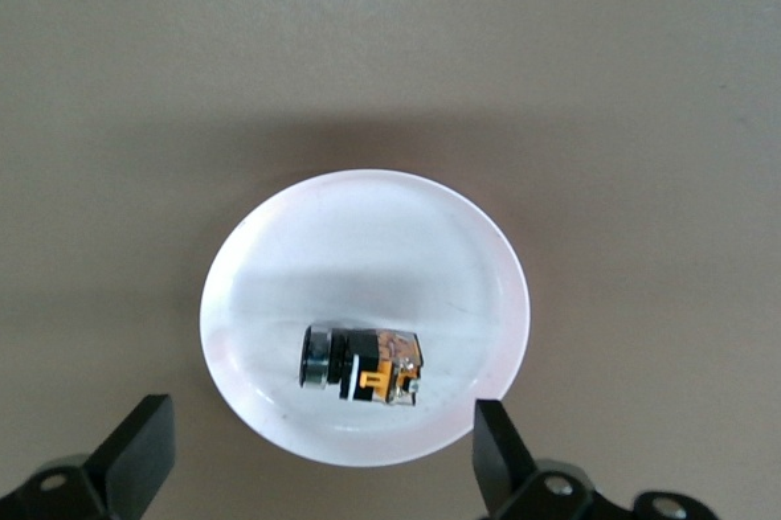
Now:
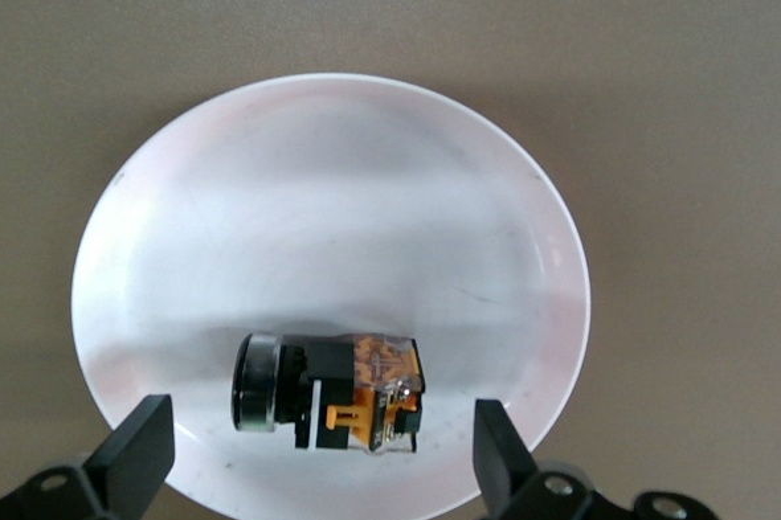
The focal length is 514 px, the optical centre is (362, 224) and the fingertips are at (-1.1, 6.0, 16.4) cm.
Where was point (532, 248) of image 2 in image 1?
[495, 278]
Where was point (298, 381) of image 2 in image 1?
[344, 356]
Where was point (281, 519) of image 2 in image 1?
[321, 452]
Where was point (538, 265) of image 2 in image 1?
[498, 289]
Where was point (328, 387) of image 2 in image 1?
[362, 360]
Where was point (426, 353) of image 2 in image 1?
[424, 342]
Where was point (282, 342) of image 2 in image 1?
[331, 332]
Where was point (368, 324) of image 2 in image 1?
[386, 322]
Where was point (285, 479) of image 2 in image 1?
[325, 424]
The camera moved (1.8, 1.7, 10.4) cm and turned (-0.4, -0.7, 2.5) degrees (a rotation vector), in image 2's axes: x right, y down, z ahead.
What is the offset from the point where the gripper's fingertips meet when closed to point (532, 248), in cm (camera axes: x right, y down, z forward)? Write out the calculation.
In image 1: (495, 278)
Lens distortion: small
Without the rotation = (495, 278) rotated by (0.4, 0.7, -2.5) degrees = (504, 269)
Parallax in x = 504 − 532 = -28 px
Pixels from centre = 504 − 362 = 142 px
Depth = (focal length × move right − pixels from centre × move ahead) ÷ parallax = (514 × 1.8 − 142 × 10.4) ÷ (-28) = (925.2 − 1476.8) ÷ (-28) = -551.6 ÷ (-28) = 19.7 cm
Right of the camera = (x − centre x) × depth ÷ focal length = (532 − 362) × 19.7 ÷ 514 = 6.5 cm
Down from the camera = (y − centre y) × depth ÷ focal length = (248 − 224) × 19.7 ÷ 514 = 0.9 cm
Offset = (right, down, depth) − fingertips = (6.5, 0.9, 19.7) − (-1.1, 6.0, 16.4) = (7.6, -5.1, 3.3) cm
Would the fingertips close on that exact spot? no
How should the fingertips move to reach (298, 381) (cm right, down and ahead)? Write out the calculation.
In image 1: (344, 356)
Lens distortion: small
Without the rotation = (344, 356) rotated by (0.4, 0.7, -2.5) degrees = (356, 353)
Parallax in x = 356 − 298 = 58 px
Pixels from centre = 356 − 362 = -6 px
Depth = (focal length × move right − pixels from centre × move ahead) ÷ parallax = (514 × 1.8 − (-6) × 10.4) ÷ 58 = (925.2 − (-62.4)) ÷ 58 = 987.6 ÷ 58 = 17.0 cm
Right of the camera = (x − centre x) × depth ÷ focal length = (298 − 362) × 17.0 ÷ 514 = -2.1 cm
Down from the camera = (y − centre y) × depth ÷ focal length = (381 − 224) × 17.0 ÷ 514 = 5.2 cm
Offset = (right, down, depth) − fingertips = (-2.1, 5.2, 17.0) − (-1.1, 6.0, 16.4) = (-1.0, -0.8, 0.6) cm
Would the fingertips close on that exact spot? maybe
